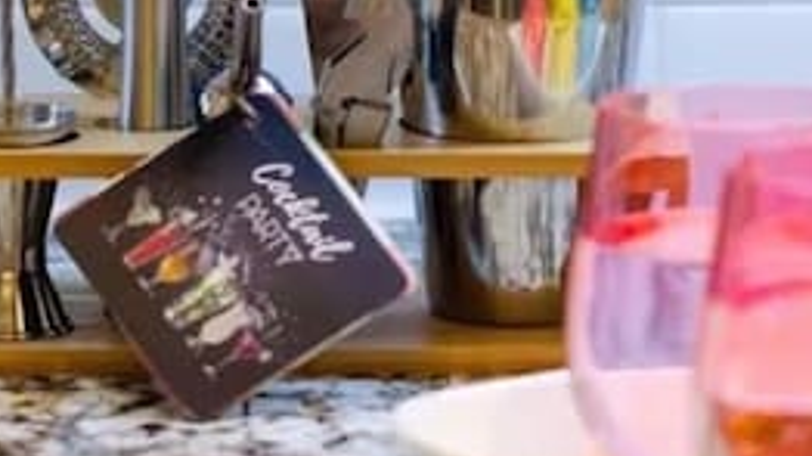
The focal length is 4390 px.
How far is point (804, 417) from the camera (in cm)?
111.7
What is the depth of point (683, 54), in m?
1.632
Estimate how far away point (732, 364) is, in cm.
112.0
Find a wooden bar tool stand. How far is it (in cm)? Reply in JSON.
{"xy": [97, 339], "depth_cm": 139.2}
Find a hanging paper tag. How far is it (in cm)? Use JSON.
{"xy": [233, 255], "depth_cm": 134.1}
